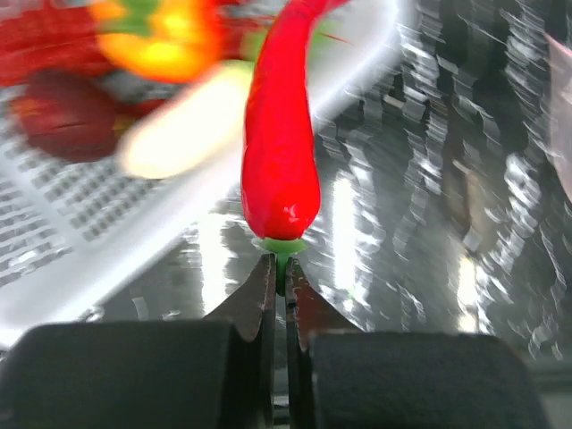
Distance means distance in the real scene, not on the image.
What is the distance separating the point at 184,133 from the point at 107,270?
10.8cm

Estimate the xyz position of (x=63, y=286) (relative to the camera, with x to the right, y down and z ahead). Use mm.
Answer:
(-171, 53, 264)

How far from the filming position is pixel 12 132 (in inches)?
11.84

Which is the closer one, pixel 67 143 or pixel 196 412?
pixel 196 412

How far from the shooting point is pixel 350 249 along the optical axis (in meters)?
0.337

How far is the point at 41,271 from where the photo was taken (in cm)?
27.1

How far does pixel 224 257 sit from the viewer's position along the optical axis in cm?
33.2

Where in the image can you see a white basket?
[54,232]

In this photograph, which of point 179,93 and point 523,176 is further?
point 523,176

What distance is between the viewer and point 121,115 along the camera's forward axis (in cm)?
25.7

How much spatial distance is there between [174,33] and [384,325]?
0.215m

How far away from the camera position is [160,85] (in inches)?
11.24

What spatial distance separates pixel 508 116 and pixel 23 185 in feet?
1.463

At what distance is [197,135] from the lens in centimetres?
25.5

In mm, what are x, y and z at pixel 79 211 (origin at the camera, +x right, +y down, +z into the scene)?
(-188, -6, 314)

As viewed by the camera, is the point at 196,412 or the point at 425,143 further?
the point at 425,143

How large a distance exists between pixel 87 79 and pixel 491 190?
0.360 m

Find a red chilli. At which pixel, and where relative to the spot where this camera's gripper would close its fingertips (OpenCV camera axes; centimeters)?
(279,135), offset (-0.1, -5.2, -0.9)

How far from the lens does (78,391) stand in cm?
2.9
